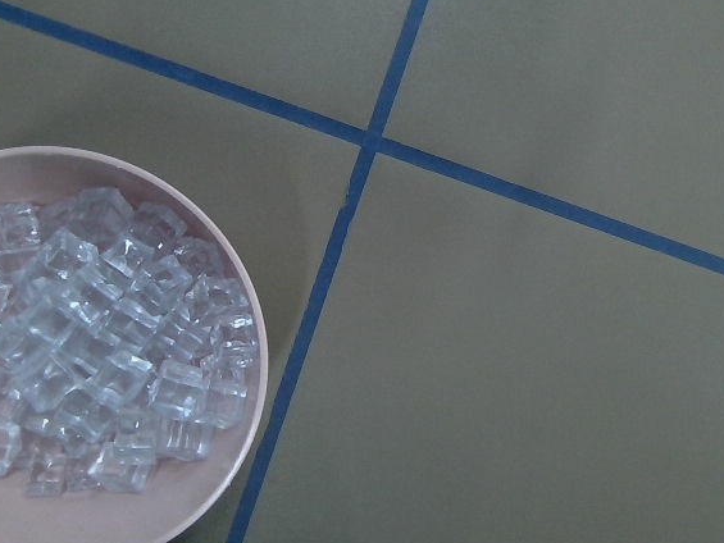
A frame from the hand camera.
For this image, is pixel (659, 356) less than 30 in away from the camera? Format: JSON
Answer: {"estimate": true}
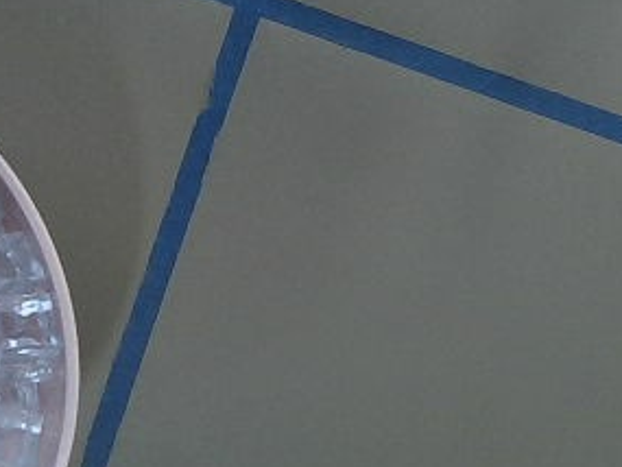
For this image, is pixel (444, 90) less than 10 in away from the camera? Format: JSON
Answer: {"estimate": false}
